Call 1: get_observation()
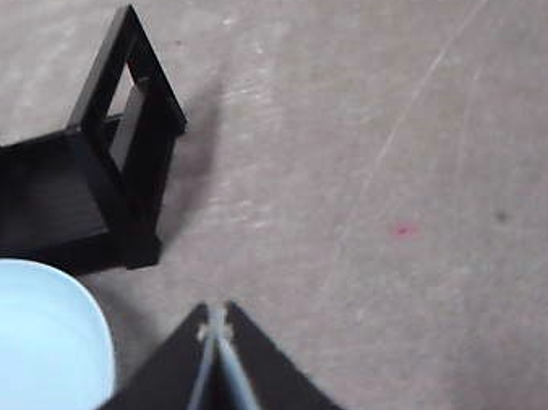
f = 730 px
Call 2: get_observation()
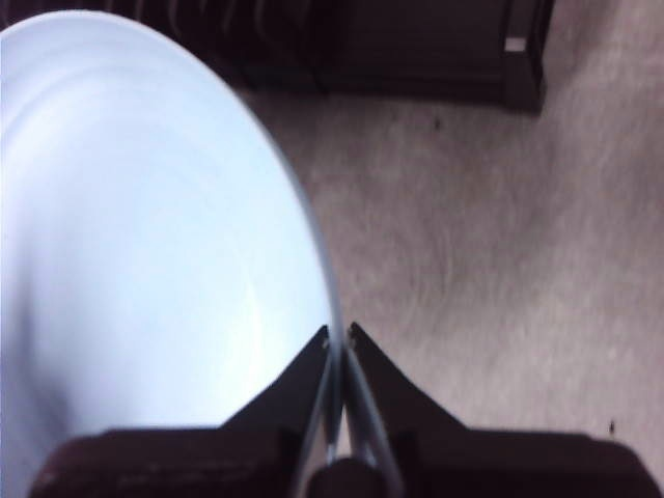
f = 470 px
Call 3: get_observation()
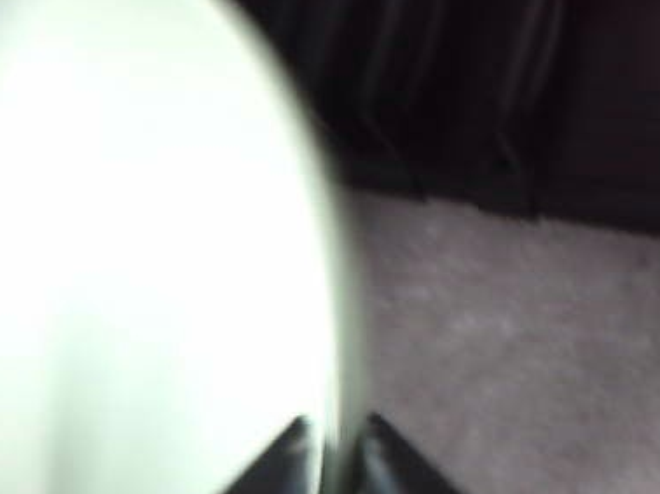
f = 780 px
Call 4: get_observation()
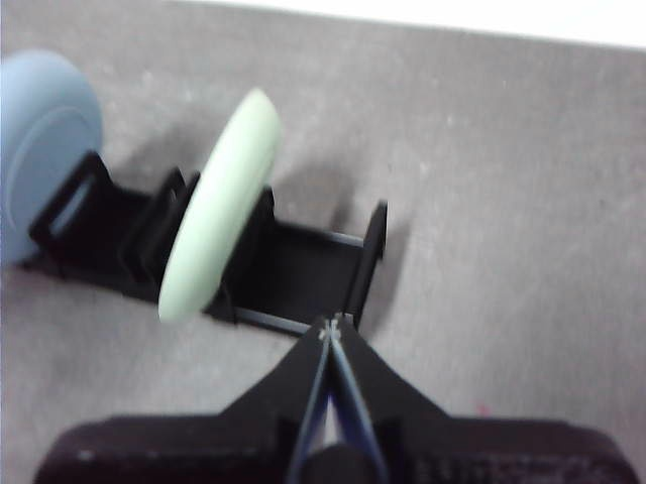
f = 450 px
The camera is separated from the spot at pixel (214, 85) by 25.1 inches.
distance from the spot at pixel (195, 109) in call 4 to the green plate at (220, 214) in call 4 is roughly 14.7 inches
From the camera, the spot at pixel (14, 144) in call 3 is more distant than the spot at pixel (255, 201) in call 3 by 2.0 inches.
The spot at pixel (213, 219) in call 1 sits 13.7 inches from the camera.
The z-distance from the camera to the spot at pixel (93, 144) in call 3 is 7.8 inches.
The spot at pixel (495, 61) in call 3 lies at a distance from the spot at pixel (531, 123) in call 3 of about 2.7 inches.
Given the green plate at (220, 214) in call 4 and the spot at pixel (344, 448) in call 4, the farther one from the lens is the green plate at (220, 214) in call 4.
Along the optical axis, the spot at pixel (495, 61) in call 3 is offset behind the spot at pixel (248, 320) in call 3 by 7.0 inches.
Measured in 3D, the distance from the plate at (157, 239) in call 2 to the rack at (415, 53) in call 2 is 6.6 inches.
